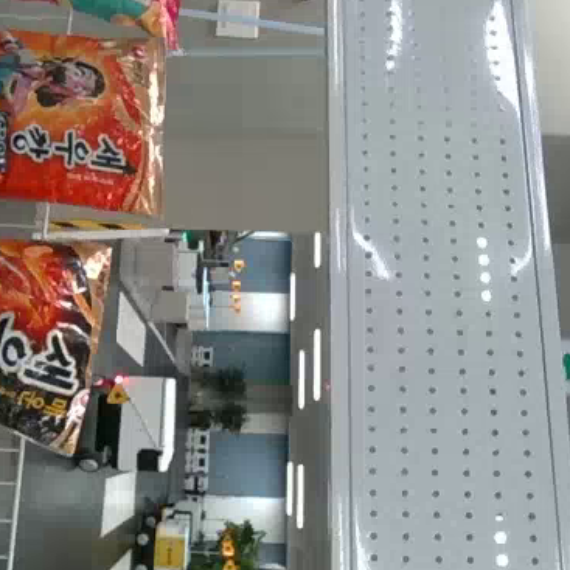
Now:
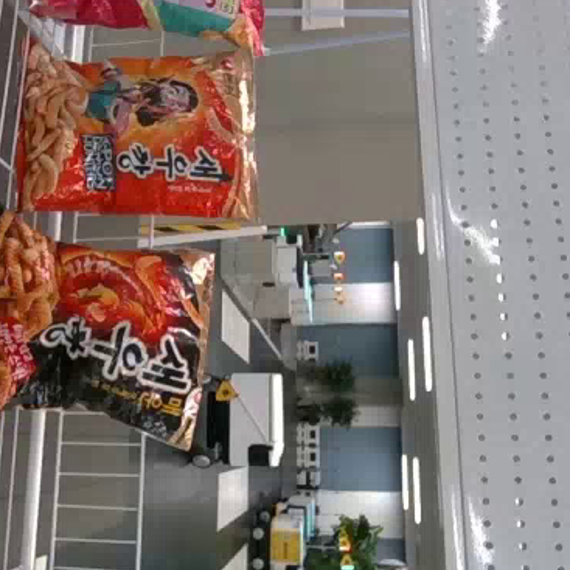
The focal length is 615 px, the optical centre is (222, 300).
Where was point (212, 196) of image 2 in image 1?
[113, 188]
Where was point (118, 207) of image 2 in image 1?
[9, 191]
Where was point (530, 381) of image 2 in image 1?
[420, 394]
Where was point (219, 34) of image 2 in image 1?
[132, 20]
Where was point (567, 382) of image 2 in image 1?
[454, 397]
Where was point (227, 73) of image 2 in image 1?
[137, 61]
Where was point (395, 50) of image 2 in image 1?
[307, 67]
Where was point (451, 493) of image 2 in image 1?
[339, 505]
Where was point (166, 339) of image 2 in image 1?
[54, 334]
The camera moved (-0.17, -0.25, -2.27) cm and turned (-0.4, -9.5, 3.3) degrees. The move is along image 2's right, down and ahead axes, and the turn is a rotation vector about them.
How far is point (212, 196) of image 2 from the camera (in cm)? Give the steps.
In image 1: (113, 188)
Lens distortion: small
Without the rotation = (113, 188) rotated by (0.4, 9.5, -3.3) degrees = (210, 189)
Shift in y = 189 - 196 = -7 px, too small to triangulate
Depth ≈ 53.3 cm
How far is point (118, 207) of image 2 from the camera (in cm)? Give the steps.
In image 1: (9, 191)
Lens distortion: small
Without the rotation = (9, 191) rotated by (0.4, 9.5, -3.3) degrees = (112, 200)
Shift in y = 200 - 207 = -7 px, too small to triangulate
Depth ≈ 53.9 cm
